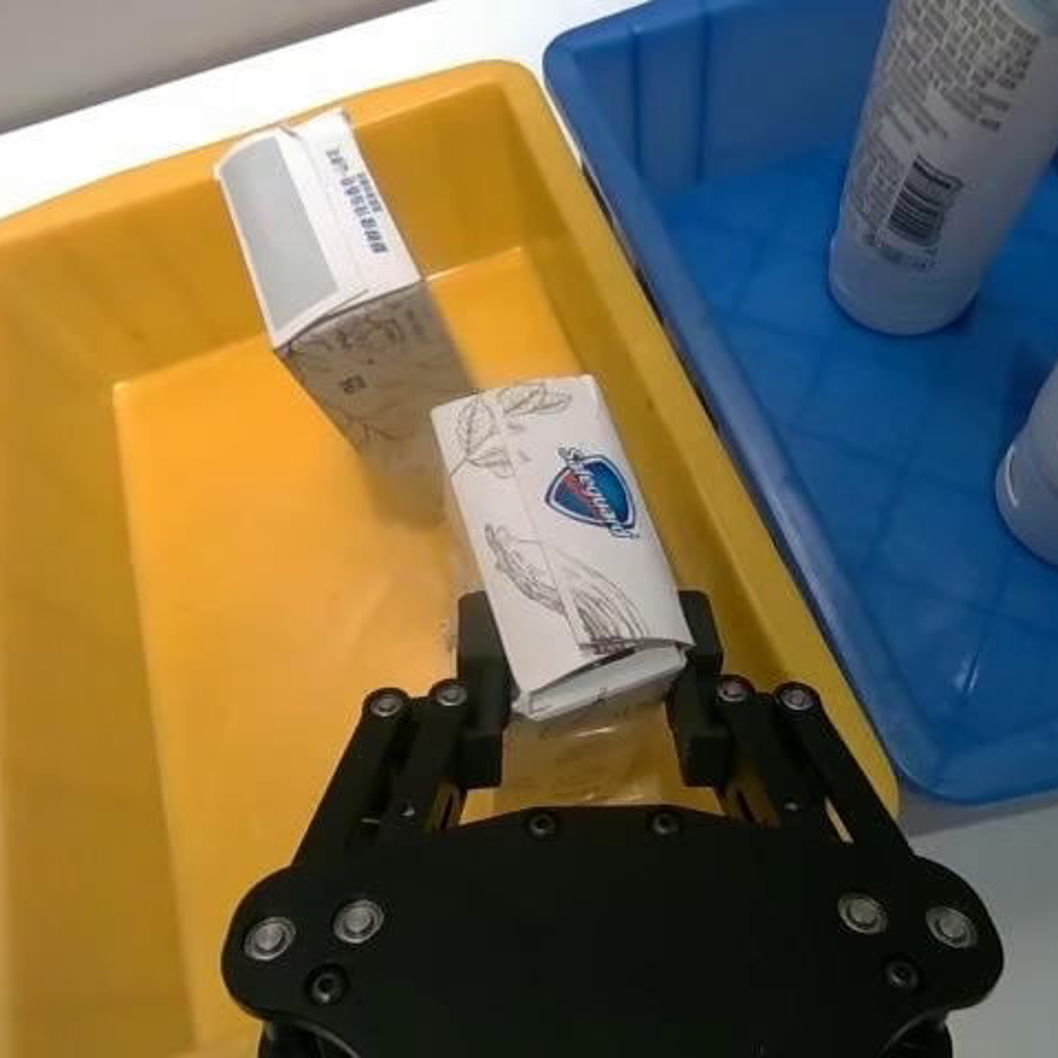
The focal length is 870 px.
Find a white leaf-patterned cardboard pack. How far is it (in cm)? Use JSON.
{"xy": [556, 530], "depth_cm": 15.4}
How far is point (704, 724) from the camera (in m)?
0.149
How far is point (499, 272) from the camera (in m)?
0.314
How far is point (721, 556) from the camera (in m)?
0.193
